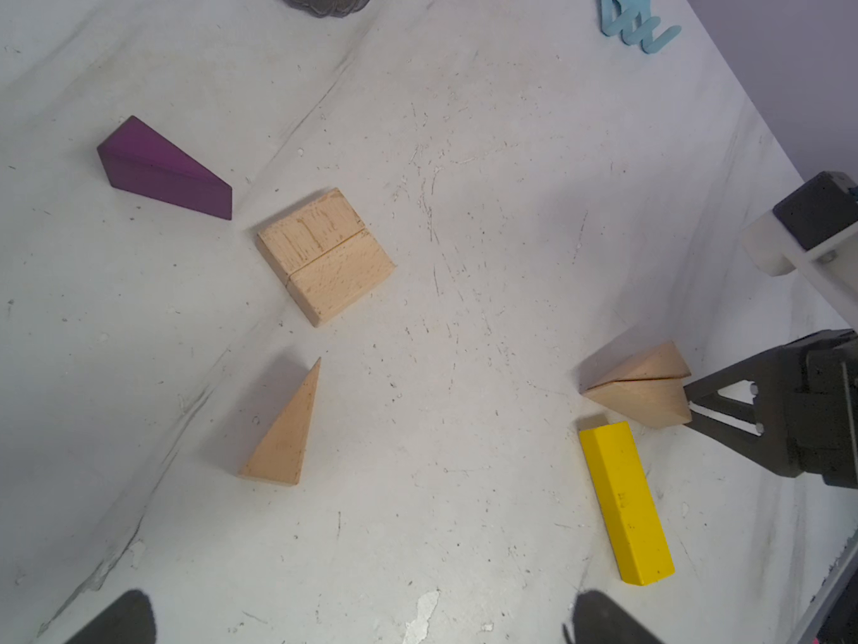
- Can I get the width of the rectangular block at 619,481? Roughly is fine.
- 0.03 m
- What's the distance from my viewpoint to the rectangular block at 619,481? Roughly is fine.
- 0.26 m
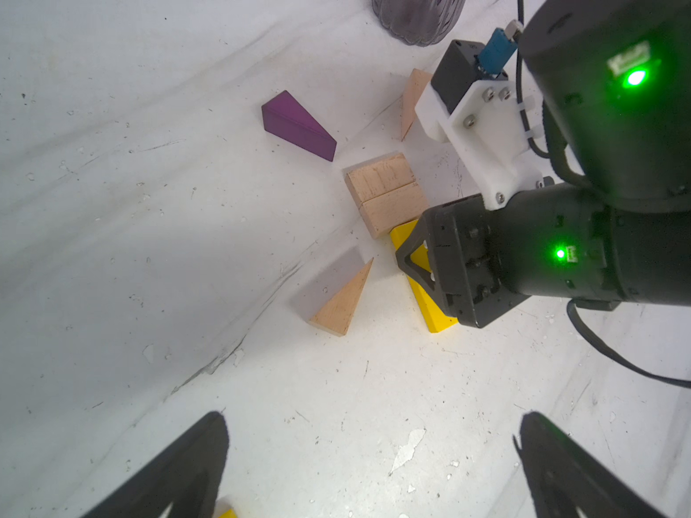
- What's the distance from my viewpoint to the rectangular block at 397,206? Roughly is fine.
- 0.26 m
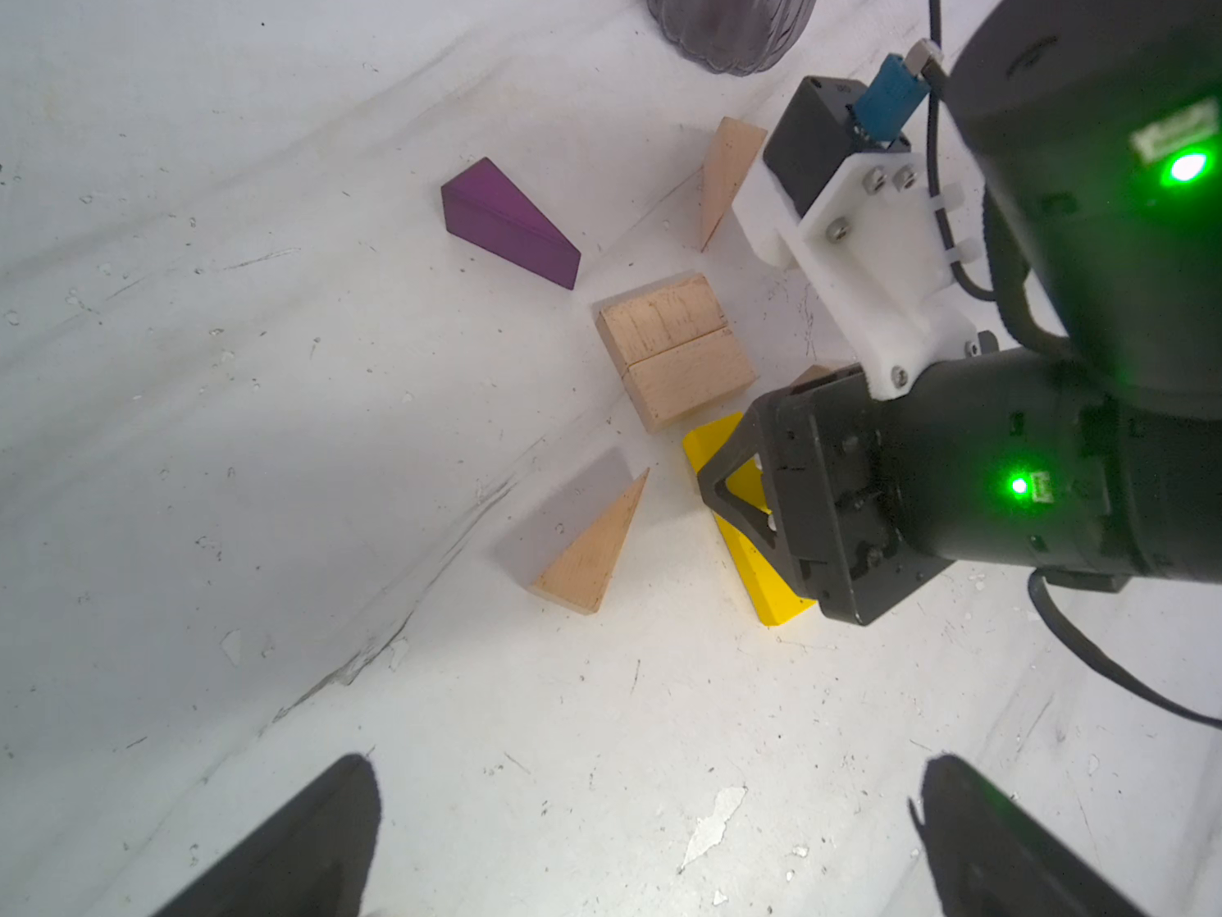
- What's the distance from my viewpoint to the rectangular block at 698,373? Roughly is fine.
- 0.26 m
